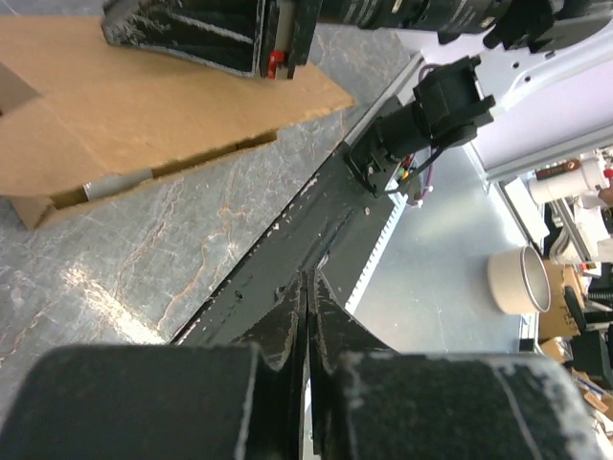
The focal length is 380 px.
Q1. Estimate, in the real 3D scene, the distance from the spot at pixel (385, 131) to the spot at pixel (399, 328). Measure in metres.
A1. 0.249

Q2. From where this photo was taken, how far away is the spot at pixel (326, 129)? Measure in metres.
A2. 0.446

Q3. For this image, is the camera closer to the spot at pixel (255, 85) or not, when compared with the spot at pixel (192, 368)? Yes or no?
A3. No.

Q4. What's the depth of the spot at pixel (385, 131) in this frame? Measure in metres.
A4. 0.488

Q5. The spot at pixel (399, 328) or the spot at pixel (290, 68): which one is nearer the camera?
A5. spot at pixel (290, 68)

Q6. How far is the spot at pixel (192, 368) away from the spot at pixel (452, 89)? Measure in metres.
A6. 0.444

